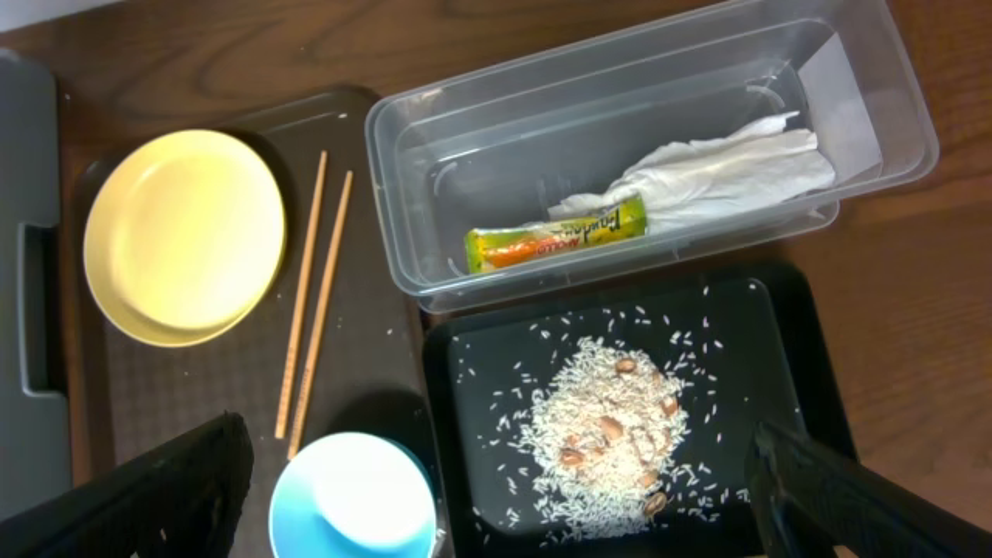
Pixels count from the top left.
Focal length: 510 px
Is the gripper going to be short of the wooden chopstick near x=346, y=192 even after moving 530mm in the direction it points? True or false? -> false
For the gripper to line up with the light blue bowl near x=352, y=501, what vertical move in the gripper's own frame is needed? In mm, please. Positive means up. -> -242
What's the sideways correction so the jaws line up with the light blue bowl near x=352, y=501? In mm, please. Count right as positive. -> -107
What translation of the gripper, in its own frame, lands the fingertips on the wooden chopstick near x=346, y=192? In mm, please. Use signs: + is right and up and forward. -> -124, -40, 341
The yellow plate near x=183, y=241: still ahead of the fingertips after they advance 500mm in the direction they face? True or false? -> false
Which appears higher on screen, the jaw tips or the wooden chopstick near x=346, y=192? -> the wooden chopstick near x=346, y=192
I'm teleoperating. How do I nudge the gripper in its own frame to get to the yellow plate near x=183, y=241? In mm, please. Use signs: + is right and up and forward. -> -273, -82, 338
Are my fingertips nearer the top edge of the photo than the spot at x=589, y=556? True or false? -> true
